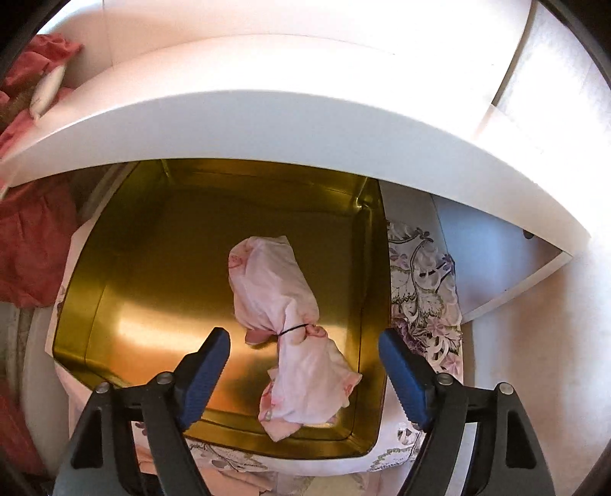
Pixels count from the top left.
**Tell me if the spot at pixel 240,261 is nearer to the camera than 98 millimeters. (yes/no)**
no

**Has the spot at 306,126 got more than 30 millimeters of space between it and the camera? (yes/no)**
yes

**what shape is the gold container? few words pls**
roughly square with rounded corners

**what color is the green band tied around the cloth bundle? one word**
Black

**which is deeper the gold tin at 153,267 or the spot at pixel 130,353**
the gold tin at 153,267

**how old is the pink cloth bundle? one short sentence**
Can't tell its age from a photo.

